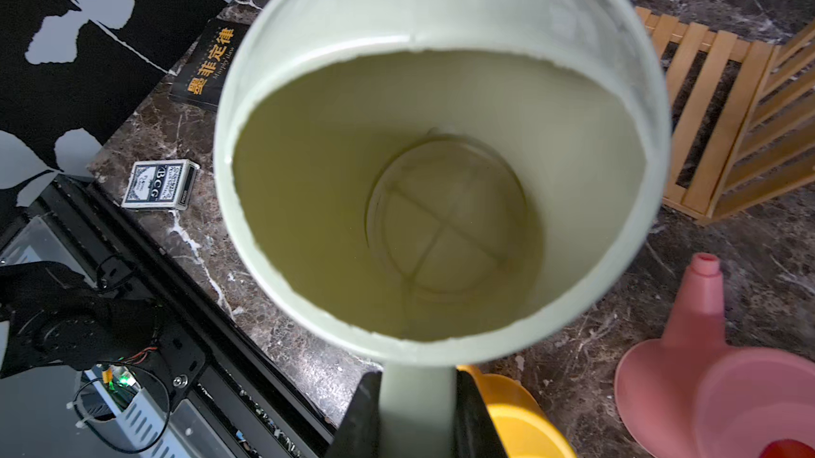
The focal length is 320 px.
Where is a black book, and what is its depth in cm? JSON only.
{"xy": [202, 77], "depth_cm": 50.0}
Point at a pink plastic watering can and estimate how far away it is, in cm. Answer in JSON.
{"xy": [729, 412], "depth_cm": 19.0}
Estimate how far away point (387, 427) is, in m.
0.078
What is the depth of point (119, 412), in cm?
37.3
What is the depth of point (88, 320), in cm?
29.8
